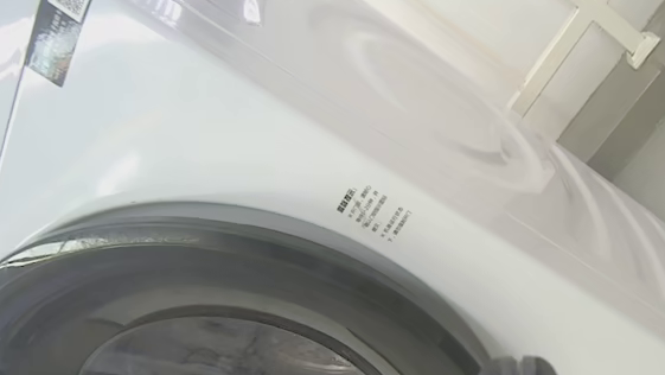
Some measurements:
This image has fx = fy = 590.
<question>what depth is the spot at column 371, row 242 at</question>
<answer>The depth is 0.45 m.</answer>
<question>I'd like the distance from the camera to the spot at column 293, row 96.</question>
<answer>0.44 m.</answer>
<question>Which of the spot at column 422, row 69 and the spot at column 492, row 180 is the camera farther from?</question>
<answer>The spot at column 422, row 69, I'd say.</answer>
